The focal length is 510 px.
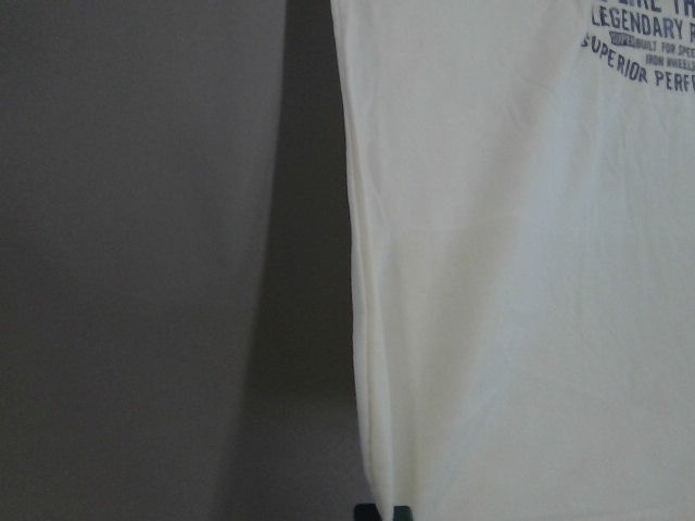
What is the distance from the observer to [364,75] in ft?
0.782

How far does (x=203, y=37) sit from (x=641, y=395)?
29.1cm

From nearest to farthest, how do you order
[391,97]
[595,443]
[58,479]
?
1. [58,479]
2. [391,97]
3. [595,443]

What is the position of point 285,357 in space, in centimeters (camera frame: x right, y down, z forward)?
(-2.8, 4.2, 22.6)

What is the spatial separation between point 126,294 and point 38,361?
0.138 ft

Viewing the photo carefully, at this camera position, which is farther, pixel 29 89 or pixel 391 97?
pixel 391 97

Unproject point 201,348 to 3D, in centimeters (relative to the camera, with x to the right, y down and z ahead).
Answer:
(-6.3, 3.7, 21.7)

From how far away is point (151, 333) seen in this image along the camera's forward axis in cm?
21.3

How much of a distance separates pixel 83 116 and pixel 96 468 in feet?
0.474

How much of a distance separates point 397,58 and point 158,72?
0.363ft

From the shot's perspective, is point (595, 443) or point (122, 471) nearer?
point (122, 471)

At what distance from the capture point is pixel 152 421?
21.1 centimetres

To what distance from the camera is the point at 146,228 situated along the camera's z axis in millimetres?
214

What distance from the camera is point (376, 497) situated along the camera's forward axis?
16.3 cm

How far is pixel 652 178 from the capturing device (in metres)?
0.286

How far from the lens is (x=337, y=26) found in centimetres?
23.7

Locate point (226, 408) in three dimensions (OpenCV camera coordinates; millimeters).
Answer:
(-53, 63, 219)

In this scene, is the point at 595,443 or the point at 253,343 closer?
the point at 253,343

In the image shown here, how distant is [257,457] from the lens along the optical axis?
221mm

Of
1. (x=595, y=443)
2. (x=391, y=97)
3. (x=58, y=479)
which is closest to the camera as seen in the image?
(x=58, y=479)

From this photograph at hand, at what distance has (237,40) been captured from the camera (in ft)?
0.744

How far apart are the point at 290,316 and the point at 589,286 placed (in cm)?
16.8

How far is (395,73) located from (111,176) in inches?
5.42
